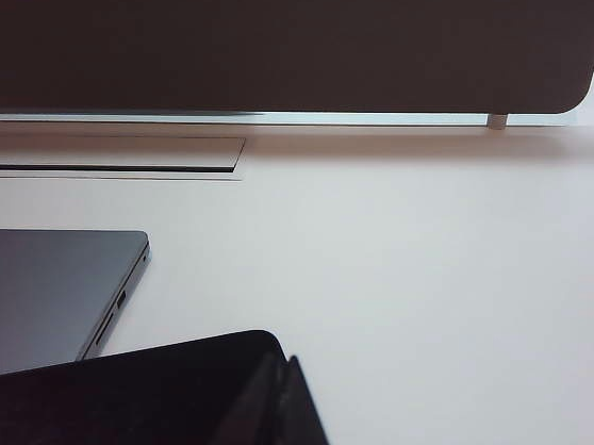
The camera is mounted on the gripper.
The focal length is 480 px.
[request] how far left-right is the silver laptop near (59, 287) relative to the hand
No need to be exact. Say it as you would aloud.
[reply] seventeen centimetres to the left
[request] How much reach is still needed along the approach axis to get level with the silver laptop near (59, 287)? No need to be exact. Say it as you would aloud.
[reply] seventeen centimetres
